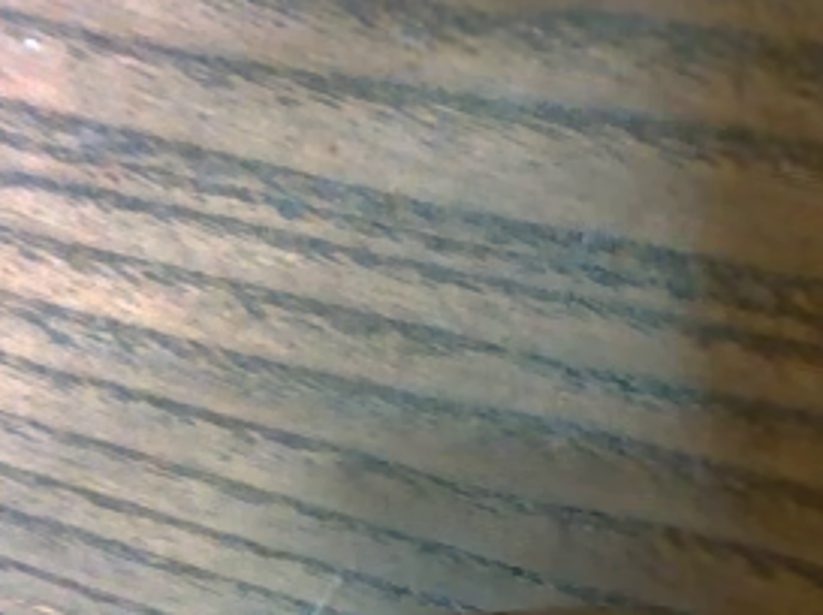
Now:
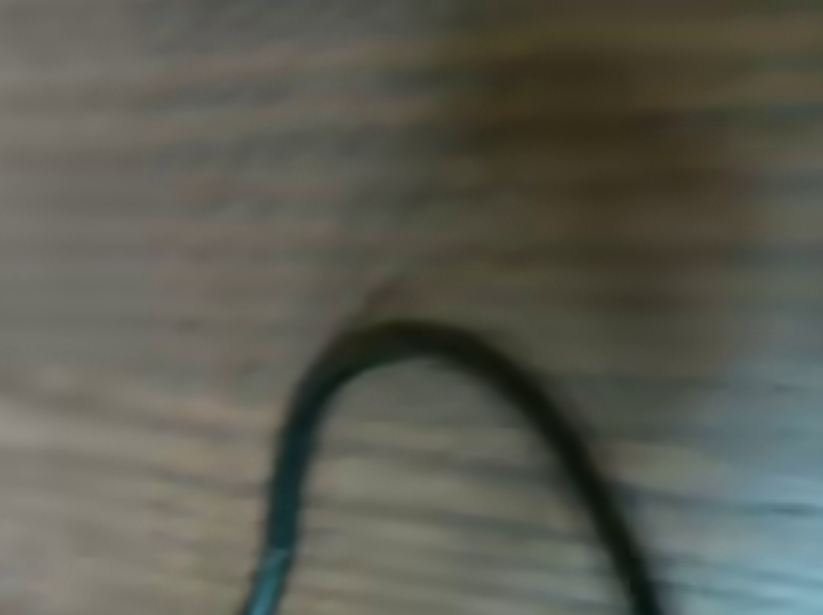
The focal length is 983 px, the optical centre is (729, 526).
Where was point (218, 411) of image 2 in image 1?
out of view
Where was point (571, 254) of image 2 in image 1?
out of view
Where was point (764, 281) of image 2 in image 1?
out of view
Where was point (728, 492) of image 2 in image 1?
out of view
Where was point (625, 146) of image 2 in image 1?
out of view
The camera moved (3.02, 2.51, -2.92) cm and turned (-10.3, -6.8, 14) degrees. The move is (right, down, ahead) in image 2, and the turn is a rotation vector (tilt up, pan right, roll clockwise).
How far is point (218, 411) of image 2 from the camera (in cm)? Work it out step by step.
Same point in image 1: out of view, so can't triangulate
Depth ≈ 13.5 cm
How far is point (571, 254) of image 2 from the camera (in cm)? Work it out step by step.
Same point in image 1: out of view, so can't triangulate
Depth ≈ 11.7 cm
